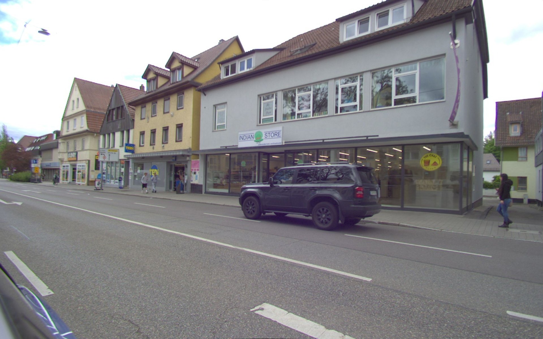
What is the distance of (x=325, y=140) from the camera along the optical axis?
46.0ft

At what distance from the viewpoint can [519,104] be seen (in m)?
37.7

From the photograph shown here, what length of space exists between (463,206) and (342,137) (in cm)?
588

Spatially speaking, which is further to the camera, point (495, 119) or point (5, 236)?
point (495, 119)

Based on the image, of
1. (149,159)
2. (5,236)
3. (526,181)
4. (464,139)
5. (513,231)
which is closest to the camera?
(5,236)

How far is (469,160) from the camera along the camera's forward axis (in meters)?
12.6

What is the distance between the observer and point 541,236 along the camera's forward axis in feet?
25.6

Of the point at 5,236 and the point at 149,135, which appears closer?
the point at 5,236

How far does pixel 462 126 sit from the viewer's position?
1114 cm

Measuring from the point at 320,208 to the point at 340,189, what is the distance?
0.80m

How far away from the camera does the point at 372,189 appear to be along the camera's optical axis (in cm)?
712

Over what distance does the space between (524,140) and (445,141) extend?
31697 mm

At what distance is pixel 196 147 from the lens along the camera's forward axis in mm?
23138

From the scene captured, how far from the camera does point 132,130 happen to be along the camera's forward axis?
29.6 m

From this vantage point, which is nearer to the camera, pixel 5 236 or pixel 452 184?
pixel 5 236

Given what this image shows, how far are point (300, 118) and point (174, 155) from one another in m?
11.6

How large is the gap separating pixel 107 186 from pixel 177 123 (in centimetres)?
1543

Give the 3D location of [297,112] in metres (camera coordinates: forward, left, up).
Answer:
(16.37, -1.73, 3.19)

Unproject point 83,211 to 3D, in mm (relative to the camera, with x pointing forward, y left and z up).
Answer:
(11122, 7263, -1643)

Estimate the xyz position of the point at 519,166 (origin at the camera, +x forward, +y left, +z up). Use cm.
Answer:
(3347, -2986, 19)

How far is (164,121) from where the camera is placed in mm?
25827

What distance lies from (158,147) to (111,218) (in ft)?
58.1

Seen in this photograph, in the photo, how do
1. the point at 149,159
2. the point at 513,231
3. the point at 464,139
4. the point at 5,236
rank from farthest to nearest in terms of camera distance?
the point at 149,159 > the point at 464,139 > the point at 513,231 > the point at 5,236
